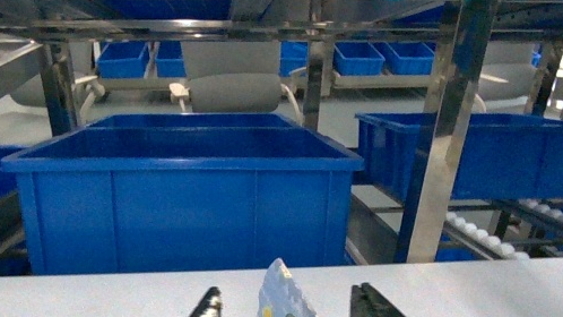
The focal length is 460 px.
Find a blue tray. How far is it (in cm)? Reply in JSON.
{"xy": [250, 190], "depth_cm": 60.2}
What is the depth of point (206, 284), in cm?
54.3
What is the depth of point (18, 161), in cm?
56.9
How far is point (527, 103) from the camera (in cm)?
123.6
